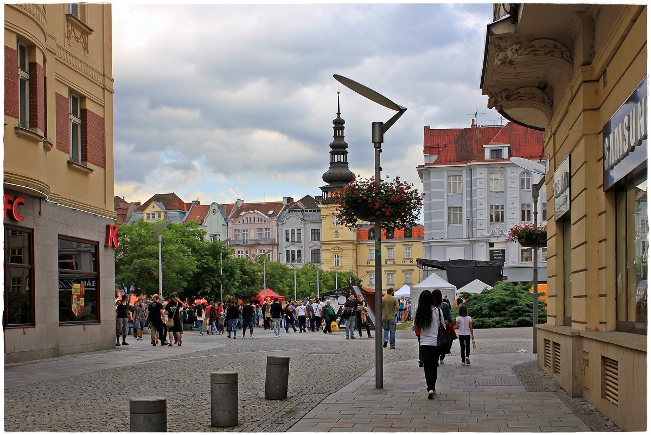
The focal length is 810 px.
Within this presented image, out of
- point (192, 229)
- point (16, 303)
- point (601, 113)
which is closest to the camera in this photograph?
point (601, 113)

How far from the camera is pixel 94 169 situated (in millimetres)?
23609

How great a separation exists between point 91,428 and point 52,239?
1229cm

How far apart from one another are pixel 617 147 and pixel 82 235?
659 inches

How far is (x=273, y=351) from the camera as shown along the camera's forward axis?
2442cm

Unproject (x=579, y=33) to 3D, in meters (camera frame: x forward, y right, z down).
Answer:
(11.22, 3.51, -2.54)

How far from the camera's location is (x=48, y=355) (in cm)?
2003

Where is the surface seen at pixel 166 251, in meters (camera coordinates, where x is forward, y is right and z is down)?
(56.16, -10.98, 2.33)

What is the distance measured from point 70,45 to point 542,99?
13298mm

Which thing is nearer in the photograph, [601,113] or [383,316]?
[601,113]

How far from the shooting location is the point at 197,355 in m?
22.3

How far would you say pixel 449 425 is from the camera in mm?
8891

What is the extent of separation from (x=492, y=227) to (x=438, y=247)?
5.42 metres

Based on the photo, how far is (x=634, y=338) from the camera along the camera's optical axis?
320 inches

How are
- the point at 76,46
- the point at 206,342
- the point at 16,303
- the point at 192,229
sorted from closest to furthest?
the point at 16,303 < the point at 76,46 < the point at 206,342 < the point at 192,229

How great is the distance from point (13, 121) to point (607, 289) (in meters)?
13.0

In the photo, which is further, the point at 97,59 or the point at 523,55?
the point at 97,59

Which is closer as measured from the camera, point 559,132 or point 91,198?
point 559,132

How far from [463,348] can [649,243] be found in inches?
394

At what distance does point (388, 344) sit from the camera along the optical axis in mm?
26766

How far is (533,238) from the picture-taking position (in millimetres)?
21719

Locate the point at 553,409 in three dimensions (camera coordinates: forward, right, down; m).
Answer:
(10.02, 2.81, 2.37)

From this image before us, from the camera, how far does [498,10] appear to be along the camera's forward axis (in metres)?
15.1
